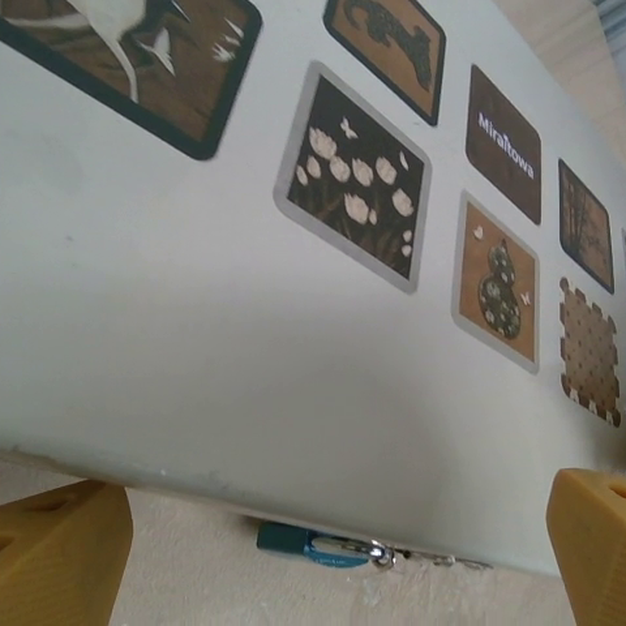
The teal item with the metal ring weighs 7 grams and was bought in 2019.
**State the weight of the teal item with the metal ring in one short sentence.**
The teal item weighs 7 grams.

**In 3D, how far are the fingertips from the spot at (311, 544) in m?**
0.070 m

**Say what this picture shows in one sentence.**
A white surface with rows of decorated, mostly square tiles on it is seen from between two yellow gripper fingers.

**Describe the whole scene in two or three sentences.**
A large white surface holds several brown, black and grey square pieces decorated with flowers, a gourd shape and other designs, including one that reads "Miraitowa". Below its edge, a teal item with a silver metal ring and chain lies against a beige background. Yellow gripper fingers show at the lower left and right corners.

**Which side would I find the spot at (114, 326) on relative to my fingers, left or right?**
left

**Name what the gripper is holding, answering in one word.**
Nothing

